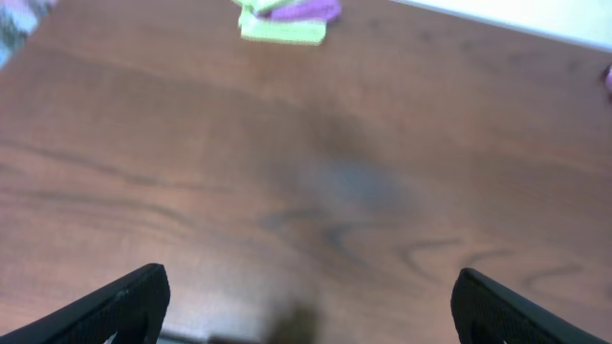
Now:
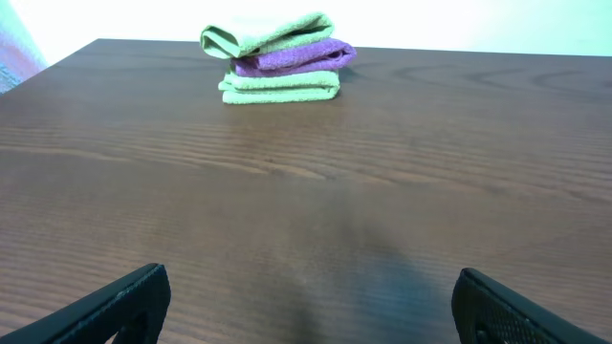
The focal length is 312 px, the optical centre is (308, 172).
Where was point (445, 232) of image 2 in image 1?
[364, 148]
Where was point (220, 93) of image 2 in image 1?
[239, 27]
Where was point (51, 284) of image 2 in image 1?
[159, 153]
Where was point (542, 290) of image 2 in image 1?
[399, 180]
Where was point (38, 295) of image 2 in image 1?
[154, 158]
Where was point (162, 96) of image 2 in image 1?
[191, 19]
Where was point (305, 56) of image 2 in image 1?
[303, 13]
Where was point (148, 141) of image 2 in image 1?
[190, 64]
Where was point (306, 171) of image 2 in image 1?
[295, 101]
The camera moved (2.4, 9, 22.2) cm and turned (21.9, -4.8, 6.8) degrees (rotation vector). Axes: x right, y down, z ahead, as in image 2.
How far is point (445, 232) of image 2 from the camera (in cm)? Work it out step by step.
Same point in image 1: (364, 148)
Lens distortion: small
Without the rotation = (364, 148) rotated by (-21.9, 4.8, -6.8) degrees = (399, 262)
Disparity in x = 399 - 445 = -46 px
Pixels from centre = 399 - 308 = 91 px
Depth = (focal length · move right - pixels from centre · move ahead) / disparity = (312 · 2.4 - 91 · 22.2) / (-46) = (748.8 - 2020.2) / (-46) = -1271.4 / (-46) = 27.6 cm
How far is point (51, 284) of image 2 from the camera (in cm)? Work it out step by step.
Same point in image 1: (159, 153)
Lens distortion: small
Without the rotation = (159, 153) rotated by (-21.9, 4.8, -6.8) degrees = (188, 291)
Disparity in x = 188 - 51 = 137 px
Pixels from centre = 188 - 308 = -120 px
Depth = (focal length · move right - pixels from centre · move ahead) / disparity = (312 · 2.4 - (-120) · 22.2) / 137 = (748.8 - (-2664)) / 137 = 3412.8 / 137 = 24.9 cm
